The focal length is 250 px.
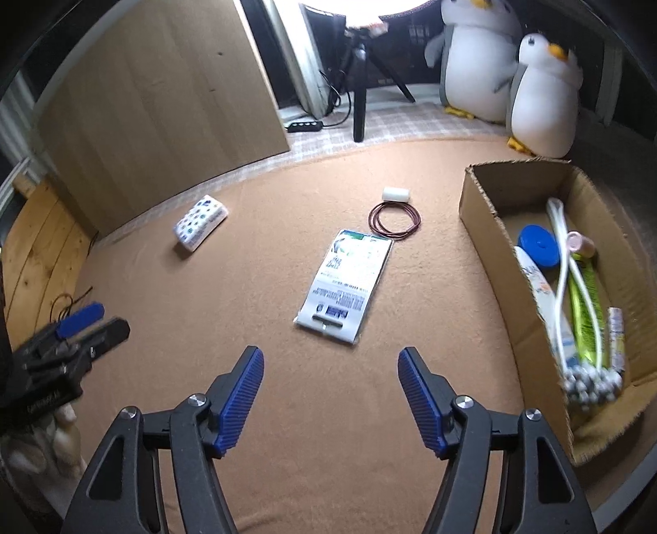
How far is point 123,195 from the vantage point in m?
0.390

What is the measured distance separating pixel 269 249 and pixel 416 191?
0.605ft

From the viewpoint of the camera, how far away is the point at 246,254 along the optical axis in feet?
0.936

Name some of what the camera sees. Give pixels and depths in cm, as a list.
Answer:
- cardboard box (485, 214): 17.5 cm

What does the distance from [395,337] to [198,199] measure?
0.387 m

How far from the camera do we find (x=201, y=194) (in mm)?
388

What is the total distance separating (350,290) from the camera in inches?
8.81

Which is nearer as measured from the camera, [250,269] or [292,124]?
[250,269]

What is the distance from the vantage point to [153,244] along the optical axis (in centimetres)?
35.7

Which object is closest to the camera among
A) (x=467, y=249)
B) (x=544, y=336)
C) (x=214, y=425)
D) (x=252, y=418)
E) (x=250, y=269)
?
(x=214, y=425)

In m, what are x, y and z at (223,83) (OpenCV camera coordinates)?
(-0.162, -0.309, 0.270)

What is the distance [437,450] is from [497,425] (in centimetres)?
2.4

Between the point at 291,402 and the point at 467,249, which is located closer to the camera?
the point at 291,402

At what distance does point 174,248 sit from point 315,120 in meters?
0.330

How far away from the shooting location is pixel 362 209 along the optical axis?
275mm

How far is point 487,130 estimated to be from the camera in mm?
309

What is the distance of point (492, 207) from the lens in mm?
162

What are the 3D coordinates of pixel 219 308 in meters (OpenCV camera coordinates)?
(-0.121, 0.027, 0.259)
